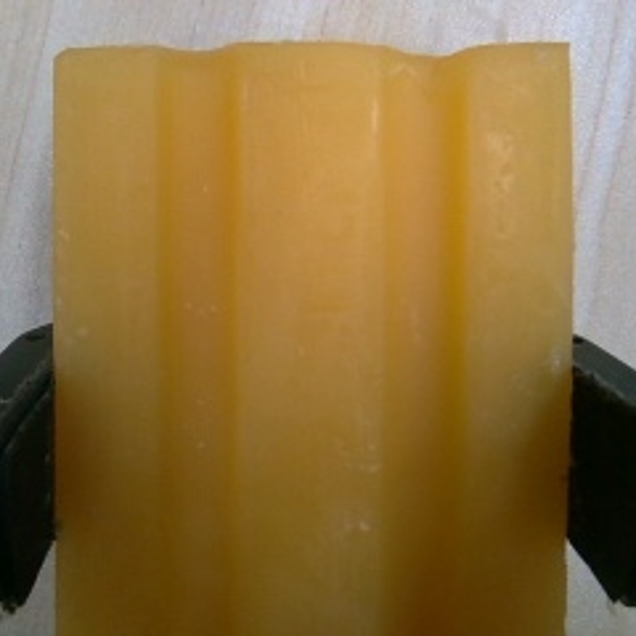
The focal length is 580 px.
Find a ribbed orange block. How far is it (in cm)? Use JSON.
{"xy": [311, 250], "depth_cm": 6.9}
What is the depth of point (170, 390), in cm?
7.3
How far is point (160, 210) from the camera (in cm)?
7.2
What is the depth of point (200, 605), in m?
0.073
